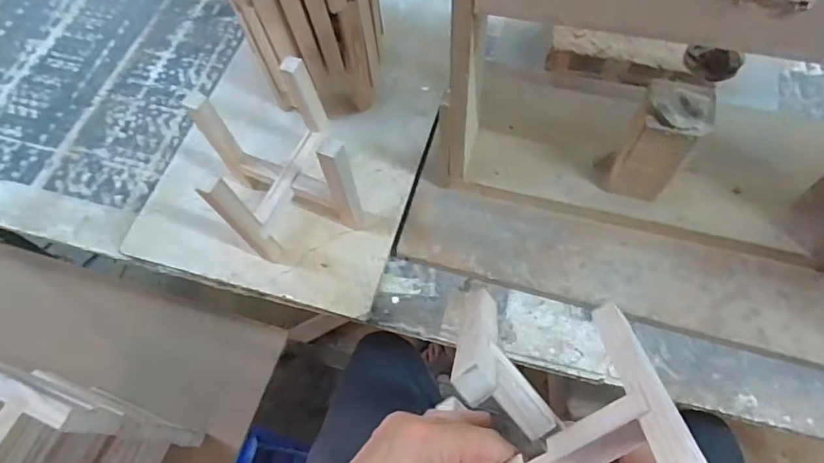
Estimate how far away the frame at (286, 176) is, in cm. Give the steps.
Endpoints: (288, 56), (353, 228)
Actual size ≈ 18.9 cm
Size in the image = √((353 - 288)² + (228 - 56)²) = 184 px
Focal length ≈ 500 px
Distance = focal length · actual size / size in the image = 500 · 18.9 / 184 = 51.4 cm
